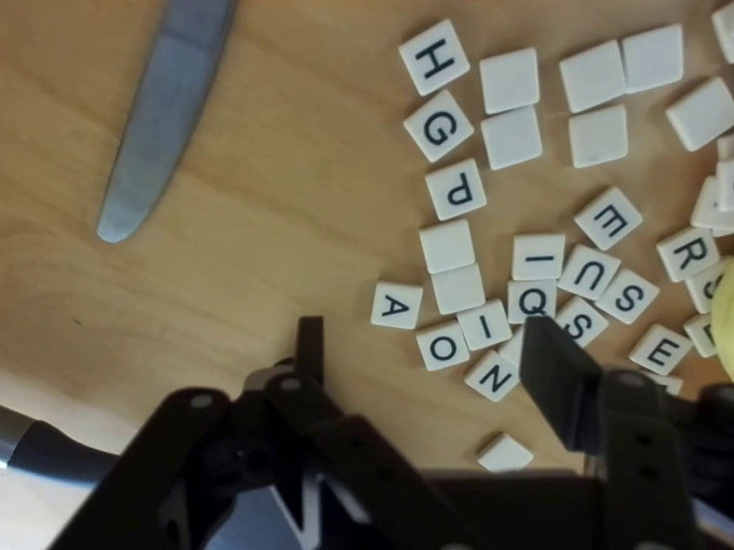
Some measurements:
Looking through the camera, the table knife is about 20.0 cm away.
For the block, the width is 1.9 cm.
